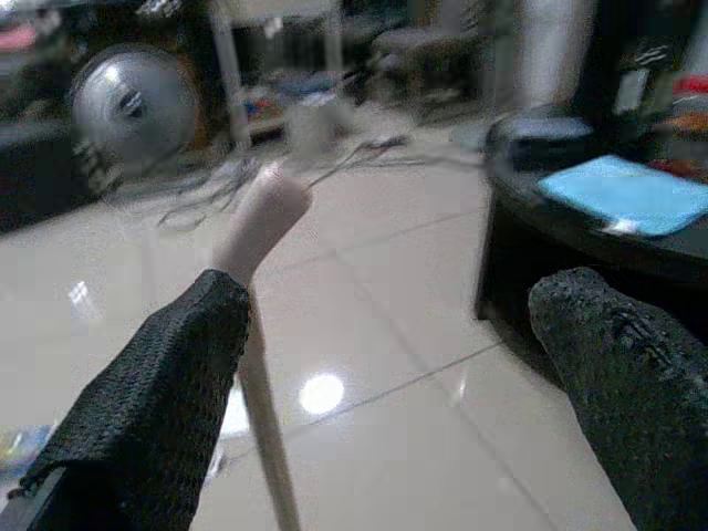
- How much distance separates the camera from the spot at (660,69) (centimetres)?
- 88.3 cm.
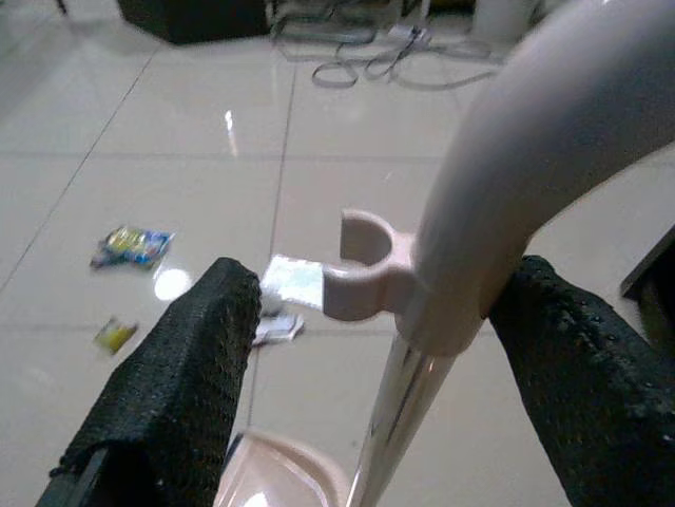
- How much distance separates the camera from the spot at (409,273) (centimetres)?
- 8.5 cm.
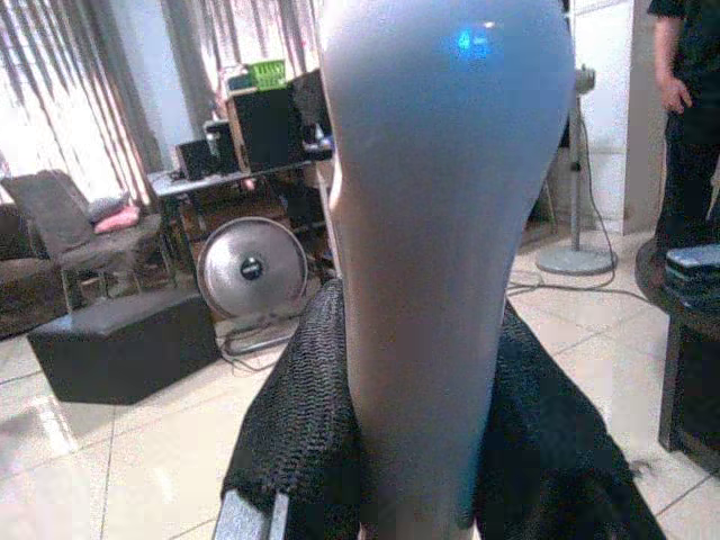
- How much distance separates the camera from the spot at (684,268) (centimetres)?
- 100.8 cm.
